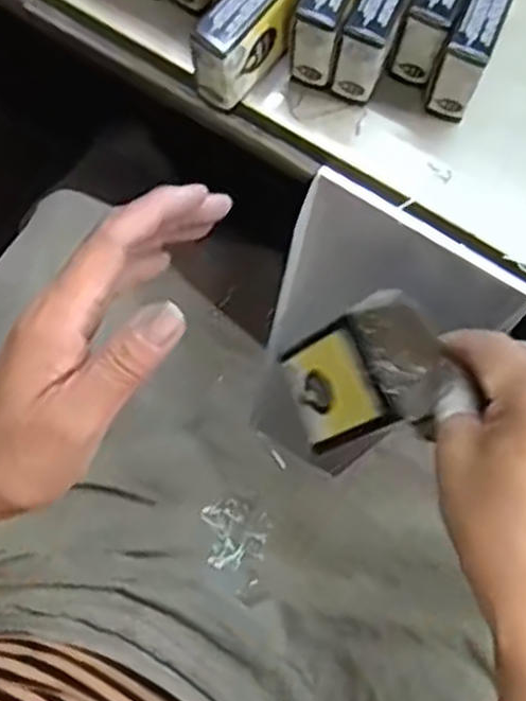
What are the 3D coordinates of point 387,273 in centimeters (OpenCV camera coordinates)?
(6.5, -4.0, 42.0)

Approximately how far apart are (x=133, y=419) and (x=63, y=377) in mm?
214

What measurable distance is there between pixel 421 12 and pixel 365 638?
347 mm

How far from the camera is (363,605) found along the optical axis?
0.517 meters

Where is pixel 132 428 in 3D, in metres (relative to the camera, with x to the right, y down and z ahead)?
(-0.082, 0.049, 0.515)

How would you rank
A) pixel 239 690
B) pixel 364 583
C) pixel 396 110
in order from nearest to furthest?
pixel 396 110, pixel 239 690, pixel 364 583

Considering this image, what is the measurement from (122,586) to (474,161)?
29.0cm

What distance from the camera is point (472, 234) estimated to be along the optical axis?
375 millimetres

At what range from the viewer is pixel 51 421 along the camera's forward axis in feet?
0.993

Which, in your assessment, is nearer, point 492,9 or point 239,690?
point 492,9

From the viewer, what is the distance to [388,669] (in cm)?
47.3

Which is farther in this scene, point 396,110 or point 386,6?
point 396,110

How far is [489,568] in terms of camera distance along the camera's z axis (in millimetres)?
299

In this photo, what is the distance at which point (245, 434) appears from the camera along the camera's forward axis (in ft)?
1.813

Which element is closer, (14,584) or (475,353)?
(475,353)

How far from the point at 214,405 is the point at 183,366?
0.116ft

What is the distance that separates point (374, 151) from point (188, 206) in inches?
4.20

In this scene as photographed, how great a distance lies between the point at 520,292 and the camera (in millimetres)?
386

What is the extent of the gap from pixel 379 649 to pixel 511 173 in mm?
278

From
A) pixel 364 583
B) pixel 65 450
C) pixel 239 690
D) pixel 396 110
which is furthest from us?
pixel 364 583

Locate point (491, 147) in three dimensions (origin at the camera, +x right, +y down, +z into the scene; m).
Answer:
(0.109, -0.097, 0.382)

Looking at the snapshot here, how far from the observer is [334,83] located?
373 millimetres

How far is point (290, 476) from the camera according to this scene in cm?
56.2
